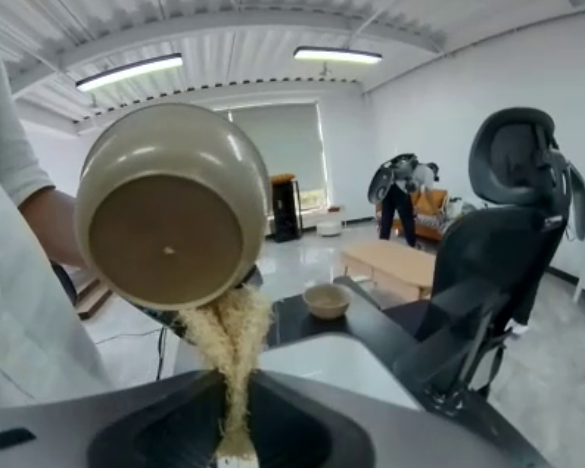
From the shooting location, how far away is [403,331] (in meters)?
0.44

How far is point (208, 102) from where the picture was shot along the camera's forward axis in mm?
3454

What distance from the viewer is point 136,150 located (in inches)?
2.46

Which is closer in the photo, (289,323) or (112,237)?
(112,237)

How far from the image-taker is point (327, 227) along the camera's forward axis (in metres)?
4.07

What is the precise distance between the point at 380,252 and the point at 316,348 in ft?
5.13

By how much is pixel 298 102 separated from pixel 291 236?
2.47 m

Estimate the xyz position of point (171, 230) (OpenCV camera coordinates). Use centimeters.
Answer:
(-4.5, -0.2, 7.5)

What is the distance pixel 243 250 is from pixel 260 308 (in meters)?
0.04

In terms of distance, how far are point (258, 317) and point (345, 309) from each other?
43.2cm

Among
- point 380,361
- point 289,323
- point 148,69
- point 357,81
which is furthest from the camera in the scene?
point 357,81

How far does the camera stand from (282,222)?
3.94m

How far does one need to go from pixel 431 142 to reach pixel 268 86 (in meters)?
2.85

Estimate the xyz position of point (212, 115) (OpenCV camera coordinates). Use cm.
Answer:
(-3.4, -5.5, 9.2)

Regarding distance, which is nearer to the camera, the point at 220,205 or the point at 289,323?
the point at 220,205

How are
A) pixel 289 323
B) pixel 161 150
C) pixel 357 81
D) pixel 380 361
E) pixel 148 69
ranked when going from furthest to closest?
1. pixel 357 81
2. pixel 148 69
3. pixel 289 323
4. pixel 380 361
5. pixel 161 150

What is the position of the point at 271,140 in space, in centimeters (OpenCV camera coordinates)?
(-33.0, -171.8, 397.2)

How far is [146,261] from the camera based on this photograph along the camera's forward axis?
0.08m

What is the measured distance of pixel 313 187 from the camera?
4391 mm

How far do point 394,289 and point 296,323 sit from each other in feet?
3.74

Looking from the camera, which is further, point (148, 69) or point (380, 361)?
point (148, 69)

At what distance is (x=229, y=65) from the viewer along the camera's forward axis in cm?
282.7

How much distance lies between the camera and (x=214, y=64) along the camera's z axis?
105.17 inches
